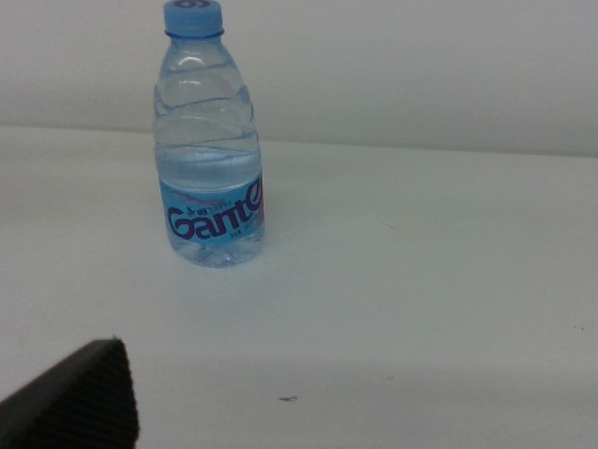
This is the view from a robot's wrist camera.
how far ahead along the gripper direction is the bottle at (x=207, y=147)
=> 26.0 centimeters
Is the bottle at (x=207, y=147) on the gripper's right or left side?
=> Left
